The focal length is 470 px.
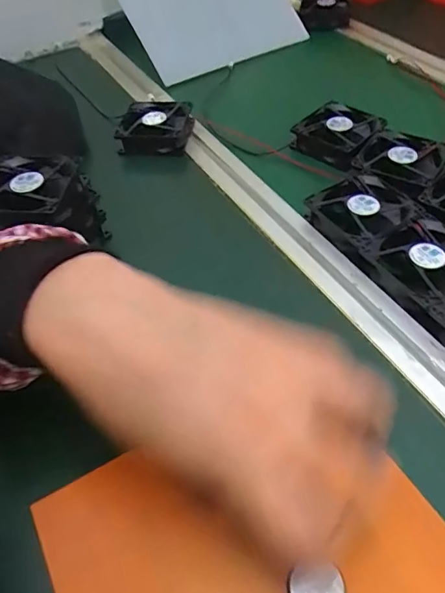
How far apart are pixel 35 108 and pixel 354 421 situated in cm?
52.5

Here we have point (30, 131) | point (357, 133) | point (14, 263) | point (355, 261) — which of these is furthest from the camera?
point (30, 131)

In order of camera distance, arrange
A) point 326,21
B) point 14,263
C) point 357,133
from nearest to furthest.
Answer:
point 14,263 → point 357,133 → point 326,21

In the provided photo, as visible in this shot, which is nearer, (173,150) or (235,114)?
(173,150)

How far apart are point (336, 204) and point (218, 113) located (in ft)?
0.799

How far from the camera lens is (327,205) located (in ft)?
1.473

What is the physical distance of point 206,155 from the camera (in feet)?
1.766

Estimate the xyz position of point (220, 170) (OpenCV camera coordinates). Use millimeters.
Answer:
(-2, -138, 516)

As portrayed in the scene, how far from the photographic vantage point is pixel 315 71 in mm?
650

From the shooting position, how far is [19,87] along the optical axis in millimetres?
515

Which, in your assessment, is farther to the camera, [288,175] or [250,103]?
[250,103]

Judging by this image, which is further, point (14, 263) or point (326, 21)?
point (326, 21)

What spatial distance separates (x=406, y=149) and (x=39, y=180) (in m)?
0.355

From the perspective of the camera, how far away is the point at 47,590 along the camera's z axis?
0.893 ft

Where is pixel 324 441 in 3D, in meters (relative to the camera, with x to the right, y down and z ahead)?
(0.042, 0.060, 0.194)

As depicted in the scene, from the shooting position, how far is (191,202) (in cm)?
52.1

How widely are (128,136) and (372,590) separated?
0.496 metres

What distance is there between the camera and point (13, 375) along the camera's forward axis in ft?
0.864

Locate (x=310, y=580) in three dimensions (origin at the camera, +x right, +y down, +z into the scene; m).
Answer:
(0.045, 0.146, 0.241)

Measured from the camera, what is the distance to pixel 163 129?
0.559m

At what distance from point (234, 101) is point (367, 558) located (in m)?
0.558

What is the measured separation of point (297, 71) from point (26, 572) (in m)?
0.638

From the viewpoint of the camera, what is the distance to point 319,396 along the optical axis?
0.195m
